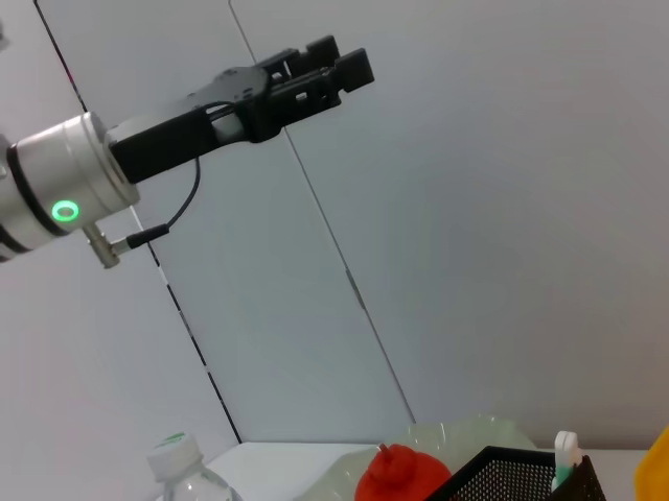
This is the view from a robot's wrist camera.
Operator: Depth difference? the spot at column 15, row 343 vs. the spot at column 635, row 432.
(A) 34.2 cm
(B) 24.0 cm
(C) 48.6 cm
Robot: (A) 34.2 cm
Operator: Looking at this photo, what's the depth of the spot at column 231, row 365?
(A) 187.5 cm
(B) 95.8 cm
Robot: (B) 95.8 cm
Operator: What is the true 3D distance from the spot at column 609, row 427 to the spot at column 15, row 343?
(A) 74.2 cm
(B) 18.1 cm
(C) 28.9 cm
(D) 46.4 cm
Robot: (A) 74.2 cm
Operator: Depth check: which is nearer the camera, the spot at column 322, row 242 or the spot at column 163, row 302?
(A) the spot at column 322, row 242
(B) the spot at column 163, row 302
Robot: (A) the spot at column 322, row 242
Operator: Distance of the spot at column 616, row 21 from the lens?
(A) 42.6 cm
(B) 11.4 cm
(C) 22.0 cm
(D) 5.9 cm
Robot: (A) 42.6 cm
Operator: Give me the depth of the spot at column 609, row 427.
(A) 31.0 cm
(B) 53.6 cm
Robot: (B) 53.6 cm
